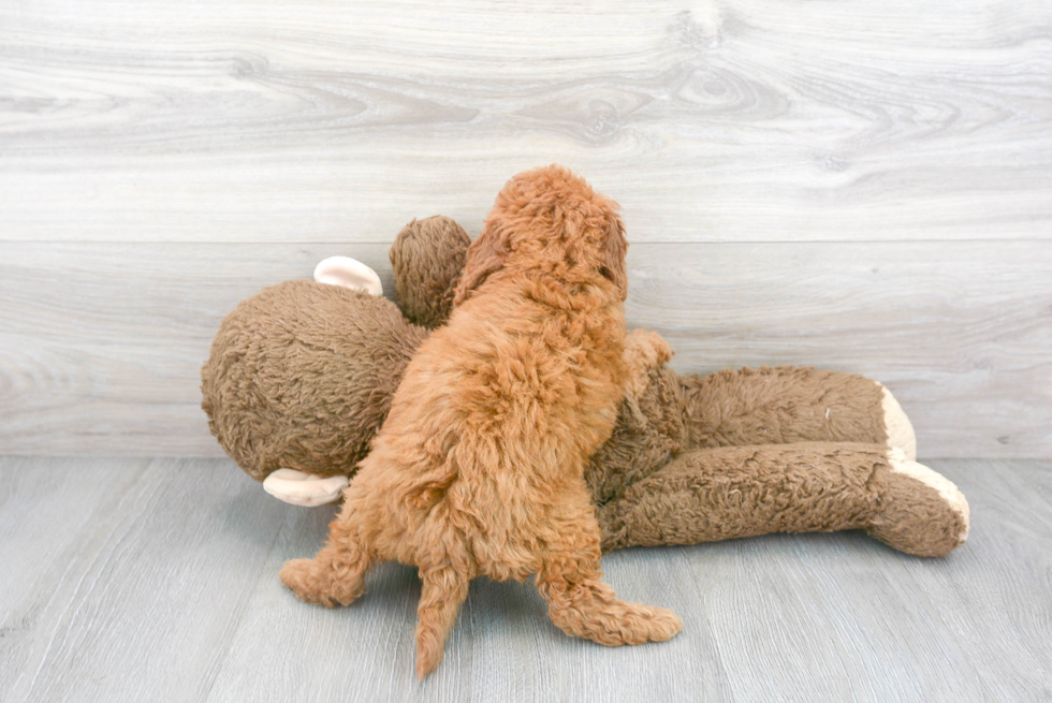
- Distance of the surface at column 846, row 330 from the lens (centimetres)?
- about 87.8 cm
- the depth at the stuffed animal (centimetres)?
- about 78.5 cm
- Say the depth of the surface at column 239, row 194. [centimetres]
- about 83.1 cm
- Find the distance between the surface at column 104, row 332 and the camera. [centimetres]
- about 88.4 cm
